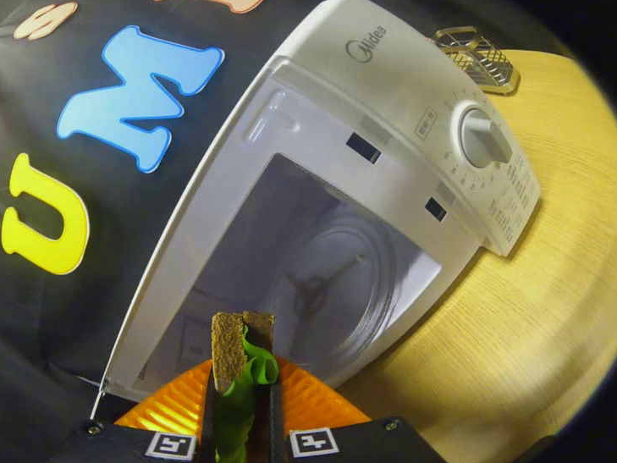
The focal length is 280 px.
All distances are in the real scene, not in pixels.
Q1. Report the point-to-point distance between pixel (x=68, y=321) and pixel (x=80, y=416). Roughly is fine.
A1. 16 inches.

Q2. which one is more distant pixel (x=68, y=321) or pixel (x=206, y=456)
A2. Pixel (x=68, y=321).

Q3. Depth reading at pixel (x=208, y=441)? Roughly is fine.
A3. 2 inches.

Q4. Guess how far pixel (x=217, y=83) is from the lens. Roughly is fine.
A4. 19 inches.

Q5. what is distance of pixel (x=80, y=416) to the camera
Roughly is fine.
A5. 18 inches.

